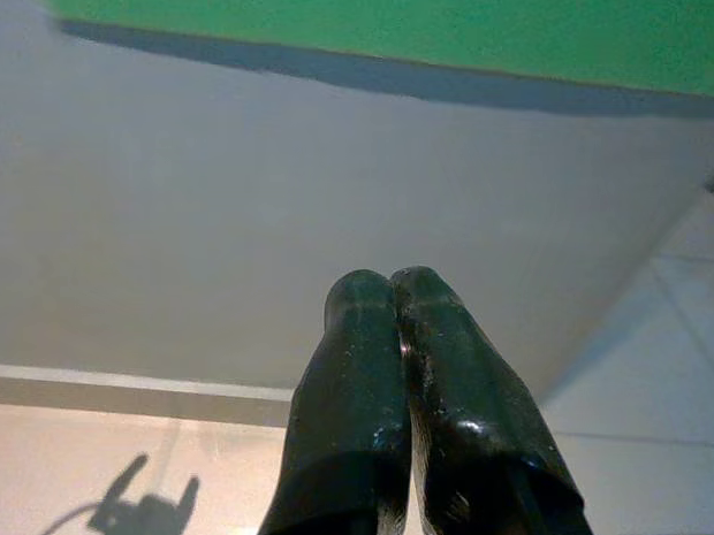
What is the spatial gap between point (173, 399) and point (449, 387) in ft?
2.797

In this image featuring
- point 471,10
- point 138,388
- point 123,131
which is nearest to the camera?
point 471,10

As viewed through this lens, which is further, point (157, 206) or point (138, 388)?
point (138, 388)

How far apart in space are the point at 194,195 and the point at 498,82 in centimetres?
33.3

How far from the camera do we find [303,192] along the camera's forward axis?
19.67 inches

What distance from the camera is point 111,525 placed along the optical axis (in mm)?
742

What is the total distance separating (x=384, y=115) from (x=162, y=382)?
616 millimetres

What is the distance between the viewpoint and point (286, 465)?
0.192 feet

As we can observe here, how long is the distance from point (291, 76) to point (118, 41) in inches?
6.02

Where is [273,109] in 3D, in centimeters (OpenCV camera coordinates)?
(-7.8, -14.8, 43.3)

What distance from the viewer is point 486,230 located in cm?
52.1

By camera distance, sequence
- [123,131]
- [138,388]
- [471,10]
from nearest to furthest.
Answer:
[471,10]
[123,131]
[138,388]

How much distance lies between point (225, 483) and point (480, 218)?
62.5 cm

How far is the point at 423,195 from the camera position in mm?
490

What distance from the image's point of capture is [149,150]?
1.562 ft

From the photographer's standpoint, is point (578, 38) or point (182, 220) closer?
point (578, 38)

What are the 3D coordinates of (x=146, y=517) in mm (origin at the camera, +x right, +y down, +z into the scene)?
(-341, 406, 753)

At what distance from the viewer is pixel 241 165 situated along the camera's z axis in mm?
480

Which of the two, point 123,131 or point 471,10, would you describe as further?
point 123,131

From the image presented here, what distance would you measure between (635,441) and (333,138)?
83.4cm

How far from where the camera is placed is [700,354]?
1000 millimetres

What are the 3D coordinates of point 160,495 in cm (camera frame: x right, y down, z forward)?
(-32.8, 38.1, 77.5)

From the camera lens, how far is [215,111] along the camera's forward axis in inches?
17.28
